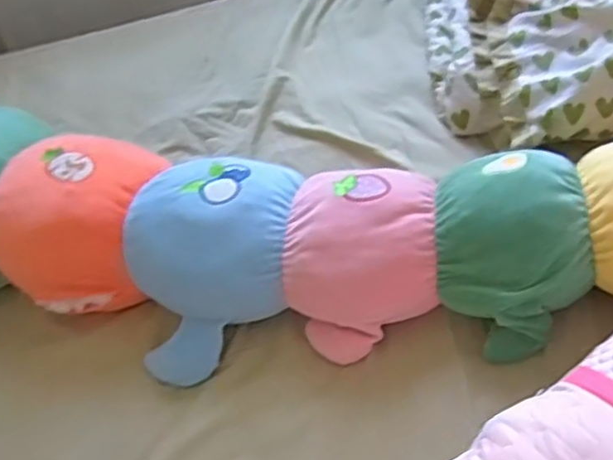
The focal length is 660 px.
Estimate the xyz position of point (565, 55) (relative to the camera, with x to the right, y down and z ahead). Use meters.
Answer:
(0.359, -0.237, 0.891)

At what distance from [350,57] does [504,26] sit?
0.290 m

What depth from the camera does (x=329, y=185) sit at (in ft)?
2.733

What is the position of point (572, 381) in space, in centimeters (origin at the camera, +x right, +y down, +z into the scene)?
(26.9, 15.3, 61.7)

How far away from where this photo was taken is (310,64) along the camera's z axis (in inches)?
46.90

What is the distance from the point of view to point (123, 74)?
1245 mm

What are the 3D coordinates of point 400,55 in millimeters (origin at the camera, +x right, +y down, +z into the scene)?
(170, -293, 1160)

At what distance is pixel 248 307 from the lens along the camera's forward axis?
0.840m

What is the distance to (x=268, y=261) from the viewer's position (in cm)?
82.6

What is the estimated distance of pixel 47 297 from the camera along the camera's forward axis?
0.929 m

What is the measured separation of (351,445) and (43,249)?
1.466 feet

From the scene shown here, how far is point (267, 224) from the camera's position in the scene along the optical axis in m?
0.818

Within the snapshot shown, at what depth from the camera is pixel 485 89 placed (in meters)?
0.968

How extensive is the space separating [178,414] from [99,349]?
0.503 ft

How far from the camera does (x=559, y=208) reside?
2.285 feet
